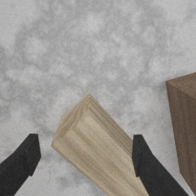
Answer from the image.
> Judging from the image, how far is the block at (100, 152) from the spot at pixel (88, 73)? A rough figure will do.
The estimated distance from the spot at pixel (88, 73) to the block at (100, 152) is 8 cm.
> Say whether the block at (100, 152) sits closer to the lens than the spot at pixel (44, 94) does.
Yep.
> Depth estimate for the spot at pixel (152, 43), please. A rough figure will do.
The spot at pixel (152, 43) has a depth from the camera of 17 cm.
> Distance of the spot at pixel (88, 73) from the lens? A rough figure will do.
The estimated depth of the spot at pixel (88, 73) from the camera is 18 cm.
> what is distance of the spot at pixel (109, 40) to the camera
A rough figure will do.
The spot at pixel (109, 40) has a depth from the camera of 17 cm.
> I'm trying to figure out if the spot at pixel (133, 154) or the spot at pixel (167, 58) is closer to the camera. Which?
Depth-wise, of the spot at pixel (133, 154) and the spot at pixel (167, 58), the nearer is the spot at pixel (133, 154).
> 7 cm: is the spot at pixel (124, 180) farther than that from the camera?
Yep.
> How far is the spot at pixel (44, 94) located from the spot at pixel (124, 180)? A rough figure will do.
Measured in 3D, the distance from the spot at pixel (44, 94) to the spot at pixel (124, 180) is 11 cm.
